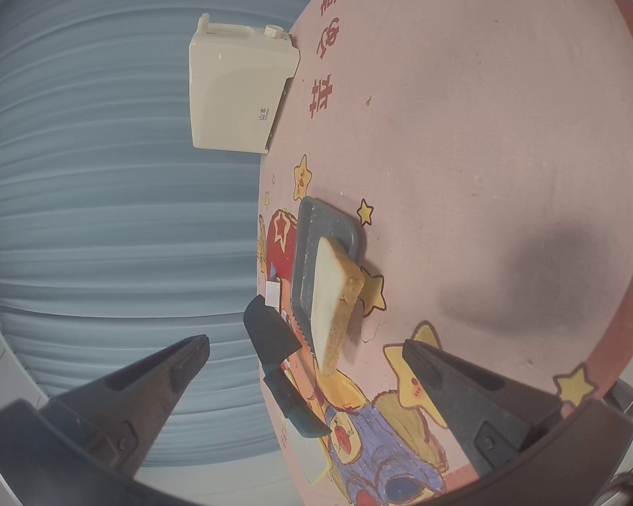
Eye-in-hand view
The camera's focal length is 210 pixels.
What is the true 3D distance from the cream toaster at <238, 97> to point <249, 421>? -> 262.0 cm
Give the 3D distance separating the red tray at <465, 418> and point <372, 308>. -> I don't see the red tray anywhere in the frame.
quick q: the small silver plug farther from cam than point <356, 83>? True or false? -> No small silver plug in view, so I can't say.
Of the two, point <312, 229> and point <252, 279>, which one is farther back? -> point <252, 279>
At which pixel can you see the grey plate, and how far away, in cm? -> <310, 231>, 22.6 cm
